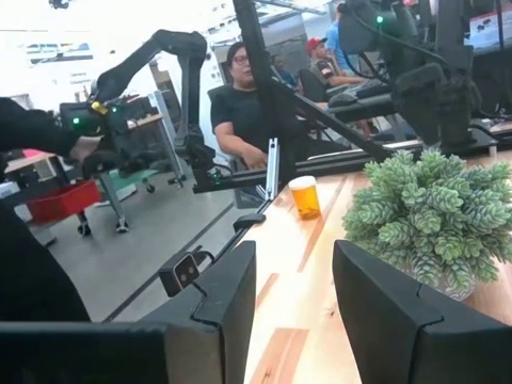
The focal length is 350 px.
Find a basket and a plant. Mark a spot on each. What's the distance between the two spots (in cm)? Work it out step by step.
Basket: pixel (65, 203), depth ~ 318.7 cm
Plant: pixel (433, 219), depth ~ 27.2 cm
Difference in the image plane ~ 195.5 cm
Depth difference = 318.7 - 27.2 = 291.5 cm
Total distance = sqrt(difference in the image plane**2 + depth difference**2) = sqrt(195.5**2 + 291.5**2) = 351.0 cm
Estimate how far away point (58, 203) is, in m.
3.153
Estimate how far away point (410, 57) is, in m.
0.489
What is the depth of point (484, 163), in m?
0.614
